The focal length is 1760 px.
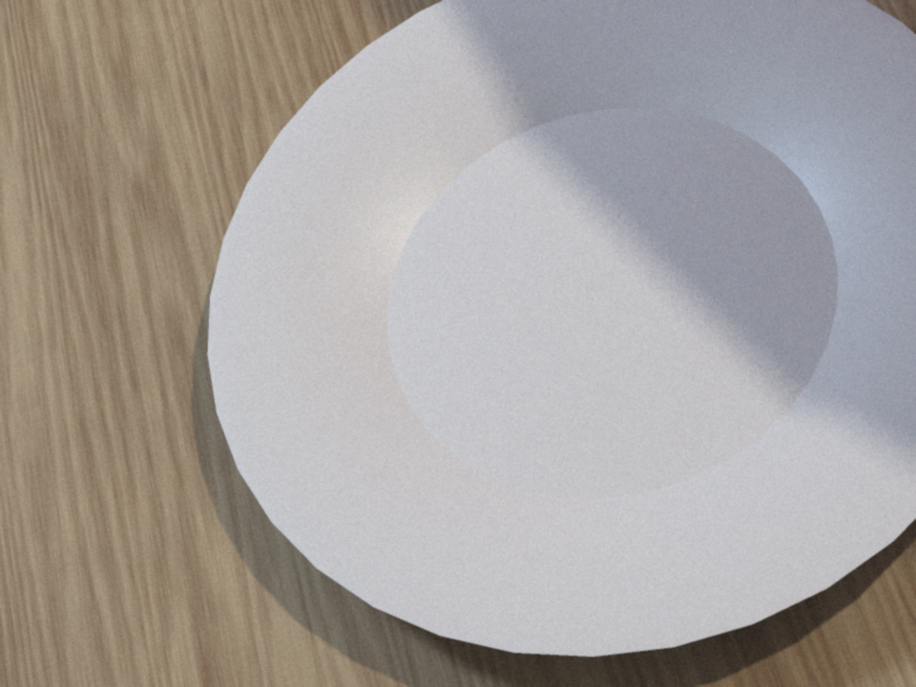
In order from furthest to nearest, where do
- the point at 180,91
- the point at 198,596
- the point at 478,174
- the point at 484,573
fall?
the point at 180,91 → the point at 478,174 → the point at 198,596 → the point at 484,573

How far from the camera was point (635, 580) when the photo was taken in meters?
0.35

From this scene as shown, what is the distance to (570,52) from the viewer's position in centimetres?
41.9

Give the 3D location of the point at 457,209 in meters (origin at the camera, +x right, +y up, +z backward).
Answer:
(0.000, 0.031, -0.412)

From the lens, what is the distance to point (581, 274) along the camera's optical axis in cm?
39.5

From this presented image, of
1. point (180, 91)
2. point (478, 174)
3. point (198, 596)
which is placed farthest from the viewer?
point (180, 91)

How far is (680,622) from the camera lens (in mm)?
337

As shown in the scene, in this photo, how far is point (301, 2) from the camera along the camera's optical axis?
1.516ft

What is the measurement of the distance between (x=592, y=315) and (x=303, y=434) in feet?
0.23

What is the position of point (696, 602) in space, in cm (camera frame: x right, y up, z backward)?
(4.6, -5.0, -33.9)

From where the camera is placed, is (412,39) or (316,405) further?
(412,39)

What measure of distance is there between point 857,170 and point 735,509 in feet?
0.28

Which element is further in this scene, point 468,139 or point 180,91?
point 180,91

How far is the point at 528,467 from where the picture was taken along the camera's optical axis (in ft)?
1.23

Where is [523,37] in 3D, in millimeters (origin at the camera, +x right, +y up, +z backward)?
(16, 73, -423)

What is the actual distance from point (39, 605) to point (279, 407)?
0.227ft

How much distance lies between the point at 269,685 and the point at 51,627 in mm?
54

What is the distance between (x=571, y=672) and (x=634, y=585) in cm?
2.3

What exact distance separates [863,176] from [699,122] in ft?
0.14

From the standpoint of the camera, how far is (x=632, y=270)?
0.39 metres

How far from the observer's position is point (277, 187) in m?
0.41

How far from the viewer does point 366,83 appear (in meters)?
0.42

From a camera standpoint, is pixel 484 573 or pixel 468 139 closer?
pixel 484 573
